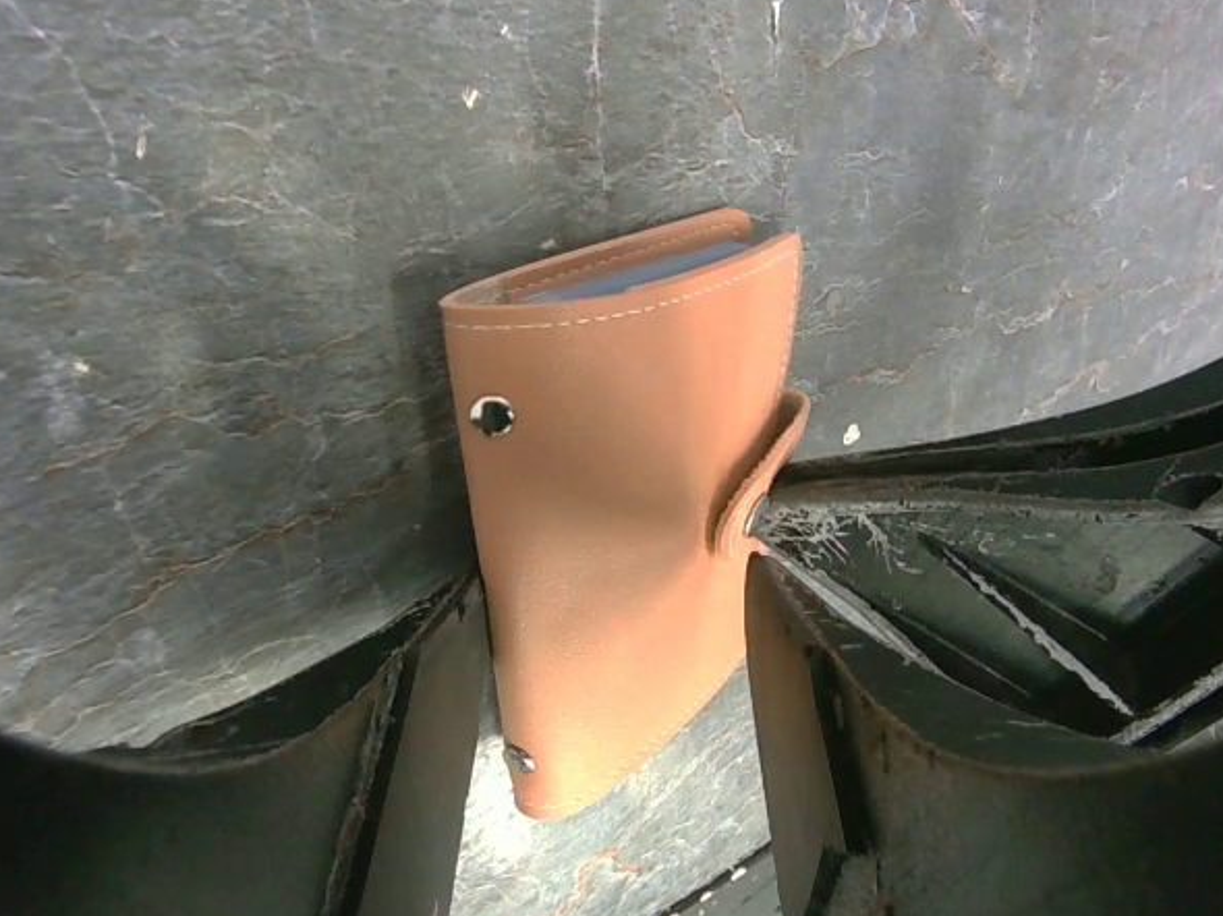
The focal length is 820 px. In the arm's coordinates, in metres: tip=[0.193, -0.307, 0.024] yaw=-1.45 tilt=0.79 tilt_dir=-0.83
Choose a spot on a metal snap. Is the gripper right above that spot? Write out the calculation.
Metal snap: at (490, 413)
Spot straight below the gripper: (612, 584)
Gap right in the picture ≈ -0.021 m
Gap up in the picture ≈ 0.038 m
Picture right, in the arm's axes = (cos(yaw), sin(yaw)) = (cos(-1.45), sin(-1.45)) = (0.121, -0.993)
Picture up, in the arm's axes = (-sin(yaw), cos(yaw)) = (0.993, 0.121)
Move = gap right × picture right + gap up × picture up = -0.021 × (0.121, -0.993) + 0.038 × (0.993, 0.121) = (0.035, 0.025) m
Target = tip + move = (0.193, -0.307) + (0.035, 0.025) = (0.228, -0.282) m
Length of the move = √(0.035² + 0.025²) = 0.043 m
Lined up (within 0.02 m)? 0.043 ≥ 0.02, so no
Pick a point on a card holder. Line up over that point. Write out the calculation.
Card holder: at (627, 421)
Spot straight below the gripper: (612, 584)
Gap right in the picture ≈ -0.001 m
Gap up in the picture ≈ 0.034 m
Picture right, in the arm's axes = (cos(yaw), sin(yaw)) = (cos(-1.45), sin(-1.45)) = (0.121, -0.993)
Picture up, in the arm's axes = (-sin(yaw), cos(yaw)) = (0.993, 0.121)
Move = gap right × picture right + gap up × picture up = -0.001 × (0.121, -0.993) + 0.034 × (0.993, 0.121) = (0.034, 0.005) m
Target = tip + move = (0.193, -0.307) + (0.034, 0.005) = (0.227, -0.302) m
Length of the move = √(0.034² + 0.005²) = 0.034 m
Lined up before the move (within 0.02 m)? 0.034 ≥ 0.02, so no
